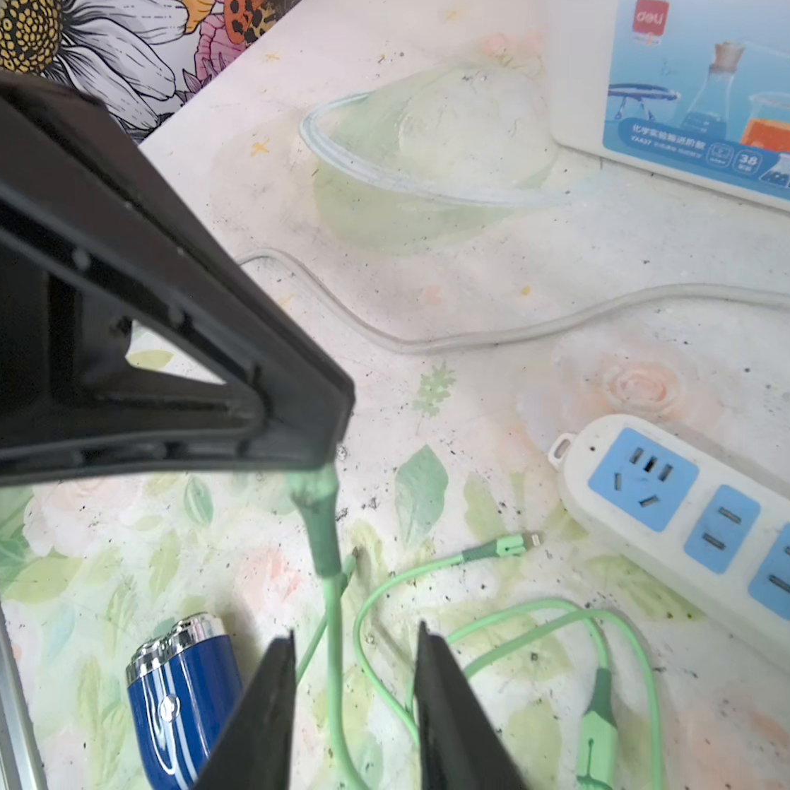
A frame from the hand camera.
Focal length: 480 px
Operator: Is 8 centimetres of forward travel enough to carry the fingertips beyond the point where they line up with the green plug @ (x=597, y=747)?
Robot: yes
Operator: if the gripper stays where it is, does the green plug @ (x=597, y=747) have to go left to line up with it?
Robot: yes
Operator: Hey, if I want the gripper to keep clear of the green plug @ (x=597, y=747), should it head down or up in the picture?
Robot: up
